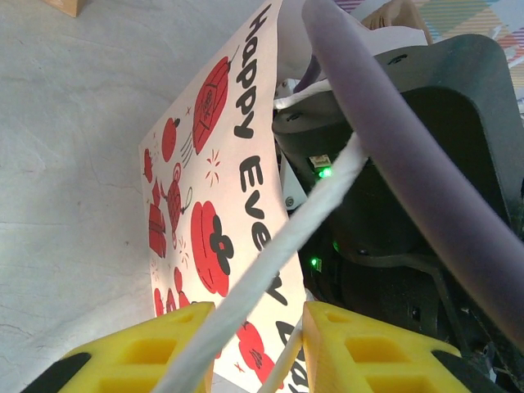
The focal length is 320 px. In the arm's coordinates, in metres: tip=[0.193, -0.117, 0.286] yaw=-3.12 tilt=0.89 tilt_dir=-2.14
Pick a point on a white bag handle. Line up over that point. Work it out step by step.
White bag handle: pixel (269, 271)
Where the gripper would land: (100, 291)
Error right in the image ~ -0.017 m, after correcting for the viewing angle (in raw pixels, the point is right of the landing spot)
Error up in the image ~ 0.012 m
Image right, in the arm's axes = (cos(yaw), sin(yaw)) = (cos(-3.12), sin(-3.12)) = (-1.000, -0.022)
Image up, in the arm's axes = (-sin(yaw), cos(yaw)) = (0.022, -1.000)
Move = error right * image right + error up * image up = -0.017 * (-1.000, -0.022) + 0.012 * (0.022, -1.000) = (0.017, -0.012) m
Target = tip + move = (0.193, -0.117) + (0.017, -0.012) = (0.210, -0.129) m
Length of the move = sqrt(0.017**2 + (-0.012)**2) = 0.021 m
Already lined up (within 0.02 m)? 0.021 >= 0.02, so no
